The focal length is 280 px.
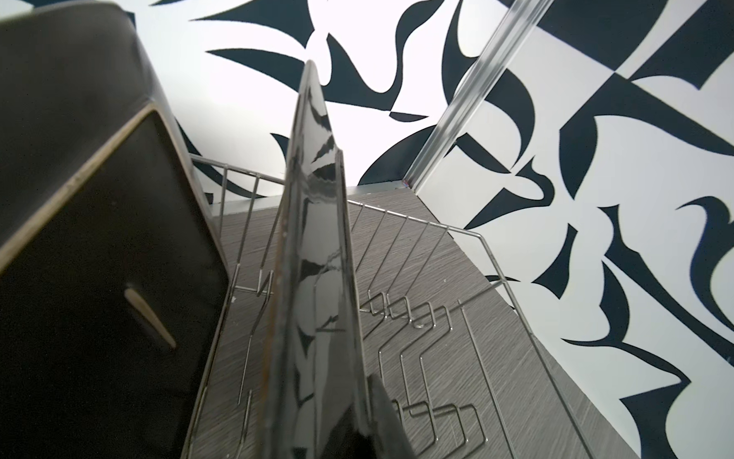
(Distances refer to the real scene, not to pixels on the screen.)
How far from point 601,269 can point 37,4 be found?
25.83 inches

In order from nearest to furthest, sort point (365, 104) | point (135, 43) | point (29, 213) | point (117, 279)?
point (29, 213)
point (117, 279)
point (135, 43)
point (365, 104)

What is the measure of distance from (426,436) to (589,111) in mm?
450

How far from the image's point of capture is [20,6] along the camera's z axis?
0.161m

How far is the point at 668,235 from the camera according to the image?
0.390m

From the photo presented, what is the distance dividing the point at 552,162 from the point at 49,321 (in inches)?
21.90

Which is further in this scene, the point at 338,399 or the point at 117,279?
the point at 117,279

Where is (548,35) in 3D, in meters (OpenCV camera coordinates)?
(0.266, -0.268, 0.438)

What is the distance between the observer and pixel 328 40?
12.16 inches

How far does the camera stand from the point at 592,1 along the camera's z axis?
1.313 feet

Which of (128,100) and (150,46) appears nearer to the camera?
(128,100)

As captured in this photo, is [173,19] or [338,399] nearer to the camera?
[338,399]

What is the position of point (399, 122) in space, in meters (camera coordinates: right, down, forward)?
(0.052, -0.171, 0.483)

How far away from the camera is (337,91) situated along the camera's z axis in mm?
361

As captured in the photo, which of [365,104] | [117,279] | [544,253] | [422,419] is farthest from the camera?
[544,253]

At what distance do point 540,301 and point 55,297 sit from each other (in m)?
0.590

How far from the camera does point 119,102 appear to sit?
0.333 ft

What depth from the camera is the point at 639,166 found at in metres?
0.397

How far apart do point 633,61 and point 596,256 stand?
244 mm

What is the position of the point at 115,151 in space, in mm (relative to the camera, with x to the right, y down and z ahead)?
(-94, -28, 95)

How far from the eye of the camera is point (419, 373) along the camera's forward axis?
0.319 metres

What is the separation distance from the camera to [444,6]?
0.369 meters

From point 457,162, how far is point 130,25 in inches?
21.08
